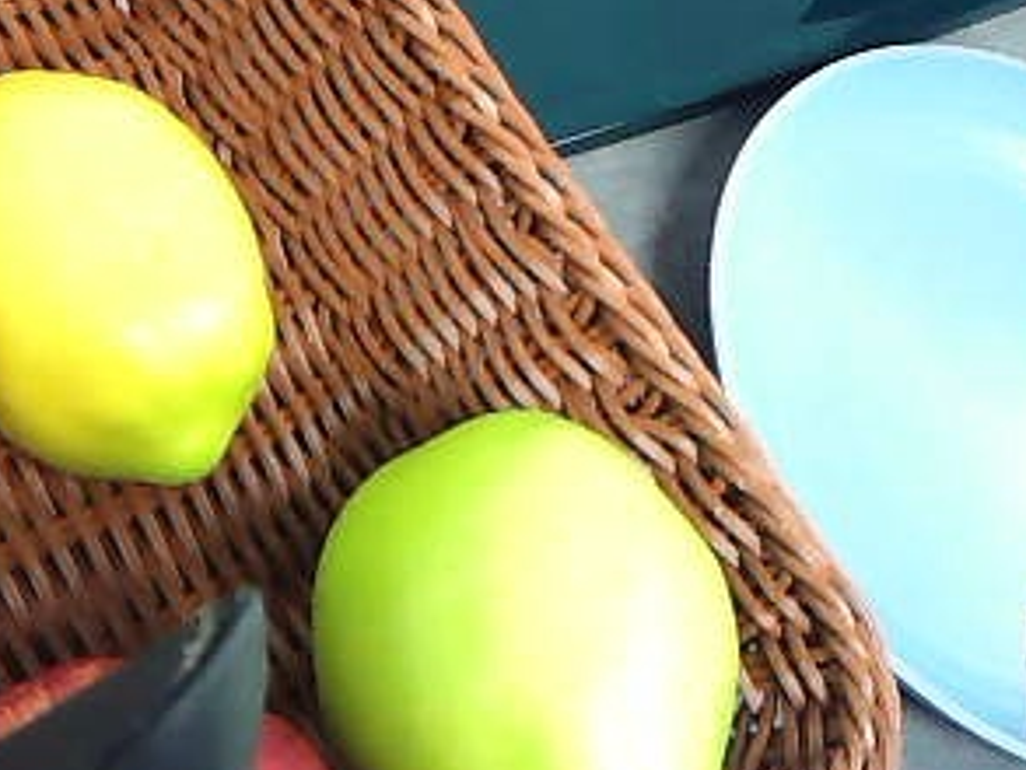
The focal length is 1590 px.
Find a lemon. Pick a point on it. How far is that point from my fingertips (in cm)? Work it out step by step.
Where the fingertips would meet: pixel (652, 641), depth: about 13.3 cm
Lemon: pixel (85, 250), depth: about 25.9 cm
Ahead = object depth - fingertip depth = 25.9 - 13.3 = 12.6 cm
Right of the fingertips: about -9.2 cm
Down from the fingertips: about -3.8 cm
Distance = sqrt(ahead^2 + right^2 + down^2) = sqrt(12.6^2 + (-9.2)^2 + (-3.8)^2) = 16.1 cm
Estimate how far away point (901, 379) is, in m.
0.41
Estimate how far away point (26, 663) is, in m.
0.28
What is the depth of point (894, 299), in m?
0.42
